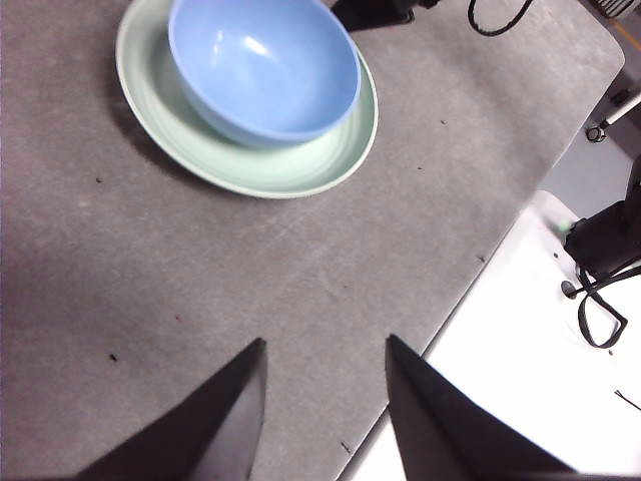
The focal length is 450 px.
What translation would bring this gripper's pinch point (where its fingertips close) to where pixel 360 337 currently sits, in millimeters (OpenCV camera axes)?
(24, 44, 223)

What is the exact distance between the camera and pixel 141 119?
30.9cm

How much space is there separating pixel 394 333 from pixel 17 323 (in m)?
0.251

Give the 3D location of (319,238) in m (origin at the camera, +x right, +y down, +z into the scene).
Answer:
(-0.006, -0.002, 0.369)

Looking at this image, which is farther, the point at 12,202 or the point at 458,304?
the point at 458,304

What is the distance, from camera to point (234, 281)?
324 millimetres

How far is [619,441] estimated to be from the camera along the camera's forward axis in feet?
1.356

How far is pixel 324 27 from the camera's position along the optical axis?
389 mm

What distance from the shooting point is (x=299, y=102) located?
400mm

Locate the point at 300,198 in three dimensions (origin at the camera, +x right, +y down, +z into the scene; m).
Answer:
(-0.022, -0.035, 0.379)

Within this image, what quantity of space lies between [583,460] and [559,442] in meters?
0.029

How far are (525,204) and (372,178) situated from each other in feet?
0.613

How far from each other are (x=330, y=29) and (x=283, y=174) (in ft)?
0.435

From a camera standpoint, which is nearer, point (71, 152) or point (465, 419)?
point (465, 419)

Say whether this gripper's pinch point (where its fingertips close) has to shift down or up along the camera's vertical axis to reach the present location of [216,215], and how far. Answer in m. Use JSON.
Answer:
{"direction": "up", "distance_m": 0.048}

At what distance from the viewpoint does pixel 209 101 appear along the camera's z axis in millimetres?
320

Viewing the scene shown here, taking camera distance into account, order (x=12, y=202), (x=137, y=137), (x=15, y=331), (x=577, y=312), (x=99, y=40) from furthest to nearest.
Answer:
(x=577, y=312)
(x=99, y=40)
(x=137, y=137)
(x=12, y=202)
(x=15, y=331)

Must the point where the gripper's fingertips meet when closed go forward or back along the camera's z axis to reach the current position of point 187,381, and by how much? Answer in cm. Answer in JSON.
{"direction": "forward", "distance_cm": 16.1}

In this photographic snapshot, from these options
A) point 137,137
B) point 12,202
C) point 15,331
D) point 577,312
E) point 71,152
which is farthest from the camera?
point 577,312

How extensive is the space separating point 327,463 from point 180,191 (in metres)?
0.214

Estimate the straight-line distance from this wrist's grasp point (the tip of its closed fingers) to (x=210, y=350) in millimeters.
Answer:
195

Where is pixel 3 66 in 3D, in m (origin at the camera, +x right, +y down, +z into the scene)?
(-0.230, -0.124, 0.321)

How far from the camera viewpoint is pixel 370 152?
43.3cm

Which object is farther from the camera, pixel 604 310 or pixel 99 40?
pixel 604 310

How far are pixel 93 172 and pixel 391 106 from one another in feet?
0.957

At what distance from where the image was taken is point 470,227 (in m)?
0.444

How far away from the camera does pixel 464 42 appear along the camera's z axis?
58.1 centimetres
